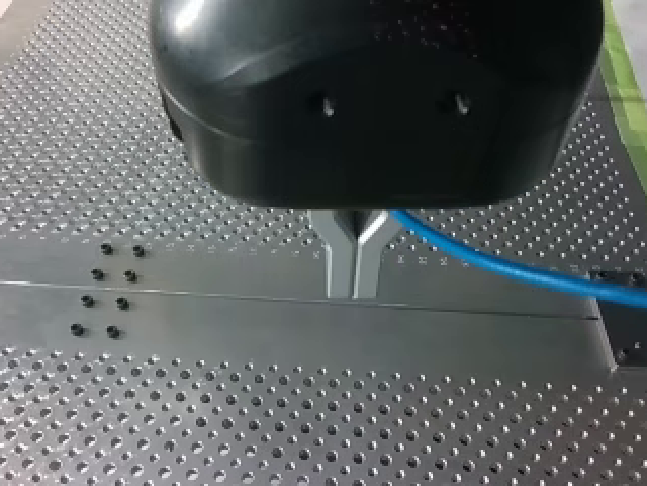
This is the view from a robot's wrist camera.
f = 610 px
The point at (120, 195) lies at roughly 0.620 m from the camera.
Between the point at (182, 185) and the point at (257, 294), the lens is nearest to the point at (257, 294).
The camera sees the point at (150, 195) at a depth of 0.621 m.
